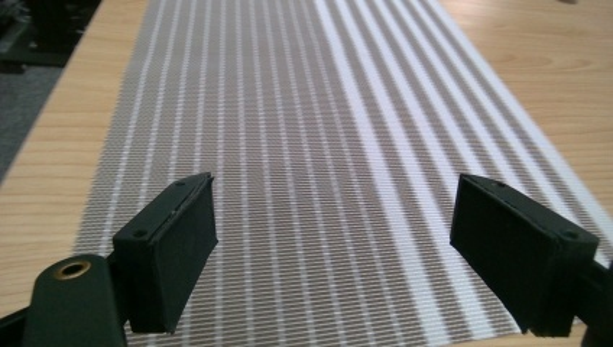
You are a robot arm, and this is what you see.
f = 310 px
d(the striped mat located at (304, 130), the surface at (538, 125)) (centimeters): 18.9
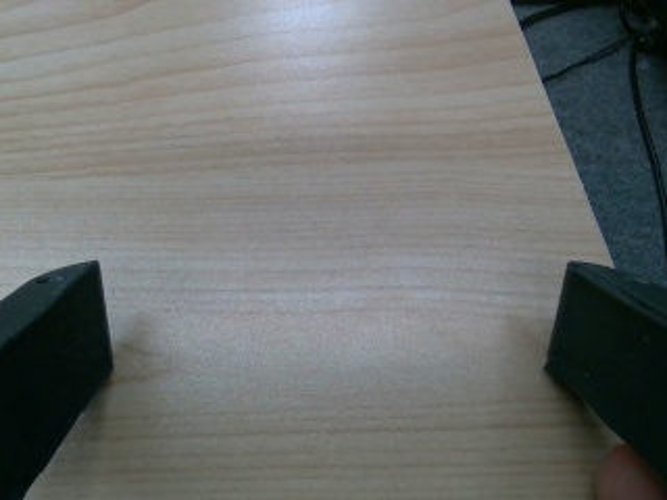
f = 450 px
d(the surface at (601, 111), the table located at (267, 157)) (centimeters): 118.3
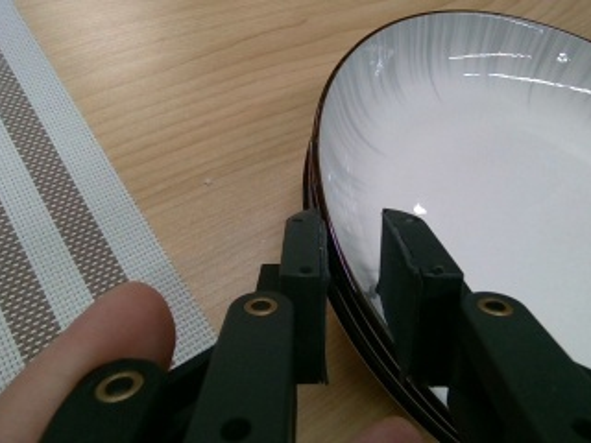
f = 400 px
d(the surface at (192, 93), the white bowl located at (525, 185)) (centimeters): 15.5
